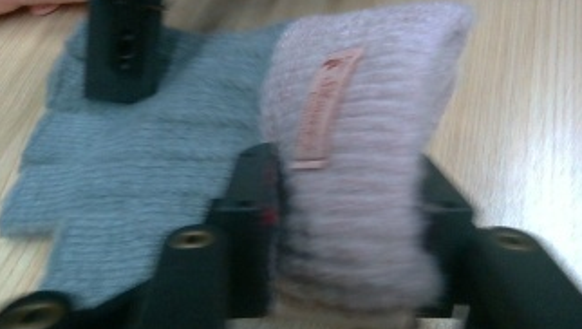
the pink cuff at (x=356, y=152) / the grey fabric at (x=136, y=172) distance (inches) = 3
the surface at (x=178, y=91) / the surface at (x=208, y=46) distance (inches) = 1
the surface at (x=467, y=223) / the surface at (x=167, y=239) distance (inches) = 2
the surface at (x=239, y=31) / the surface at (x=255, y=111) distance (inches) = 2
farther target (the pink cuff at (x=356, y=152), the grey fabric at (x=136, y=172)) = grey fabric
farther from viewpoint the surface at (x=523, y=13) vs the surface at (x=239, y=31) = surface at (x=239, y=31)
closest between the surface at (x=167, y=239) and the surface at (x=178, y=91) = surface at (x=167, y=239)
